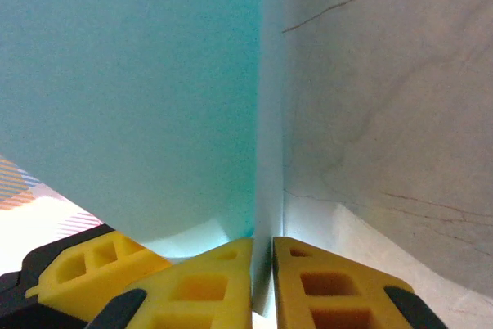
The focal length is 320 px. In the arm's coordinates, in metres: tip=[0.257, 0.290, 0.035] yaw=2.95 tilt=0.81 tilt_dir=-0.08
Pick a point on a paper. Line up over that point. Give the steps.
Paper: at (139, 84)
Spot straight below the gripper: (316, 210)
Error right in the picture: about -0.037 m
Error up in the picture: about 0.046 m
Picture right, in the arm's axes = (cos(yaw), sin(yaw)) = (cos(2.95), sin(2.95)) = (-0.982, 0.190)
Picture up, in the arm's axes = (-sin(yaw), cos(yaw)) = (-0.190, -0.982)
Move = error right * picture right + error up * picture up = -0.037 * (-0.982, 0.190) + 0.046 * (-0.190, -0.982) = (0.028, -0.052) m
Goal = tip + move = (0.257, 0.290) + (0.028, -0.052) = (0.285, 0.238) m
Distance to move = sqrt(0.028^2 + (-0.052)^2) = 0.059 m
Already lined up (within 0.02 m)? 0.059 >= 0.02, so no
